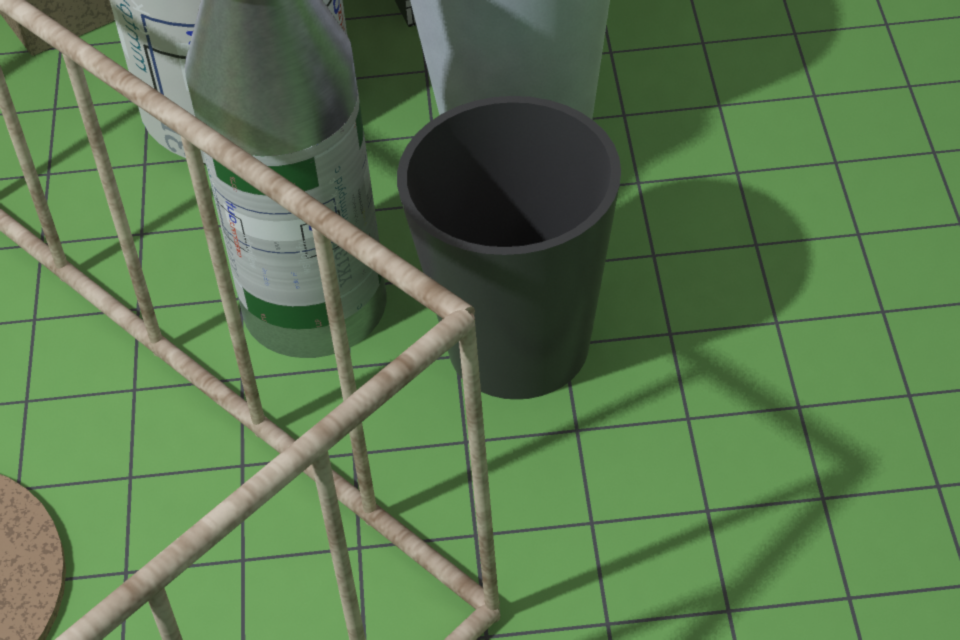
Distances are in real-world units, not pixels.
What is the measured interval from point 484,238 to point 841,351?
0.123 metres

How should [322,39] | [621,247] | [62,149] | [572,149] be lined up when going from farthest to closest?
[62,149], [621,247], [572,149], [322,39]

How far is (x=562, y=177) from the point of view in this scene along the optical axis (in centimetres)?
56.5

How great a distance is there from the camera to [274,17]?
1.635 ft

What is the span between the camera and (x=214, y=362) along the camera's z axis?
59.5cm

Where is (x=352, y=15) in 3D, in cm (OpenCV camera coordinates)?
(-5.1, -12.1, 70.9)

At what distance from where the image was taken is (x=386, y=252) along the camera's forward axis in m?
0.434

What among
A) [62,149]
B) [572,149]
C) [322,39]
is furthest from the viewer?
[62,149]

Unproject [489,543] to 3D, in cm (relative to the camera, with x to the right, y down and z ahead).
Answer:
(0.3, 6.2, 49.3)

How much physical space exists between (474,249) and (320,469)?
125 millimetres

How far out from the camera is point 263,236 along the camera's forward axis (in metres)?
0.551

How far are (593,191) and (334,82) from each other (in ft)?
0.297

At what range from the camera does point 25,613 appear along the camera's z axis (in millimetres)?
531

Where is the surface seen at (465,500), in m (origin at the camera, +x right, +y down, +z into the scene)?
(-0.005, 0.056, 0.554)

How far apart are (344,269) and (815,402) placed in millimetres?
157

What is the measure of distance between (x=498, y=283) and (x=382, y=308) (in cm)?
8.9

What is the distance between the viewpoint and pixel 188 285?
619mm

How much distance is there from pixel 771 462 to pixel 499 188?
123 millimetres

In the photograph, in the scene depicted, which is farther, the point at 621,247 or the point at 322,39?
the point at 621,247

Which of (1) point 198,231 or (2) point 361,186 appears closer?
(2) point 361,186

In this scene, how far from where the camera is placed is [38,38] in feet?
2.290

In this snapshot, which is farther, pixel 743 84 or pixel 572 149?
pixel 743 84

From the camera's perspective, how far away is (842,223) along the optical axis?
62.1 cm
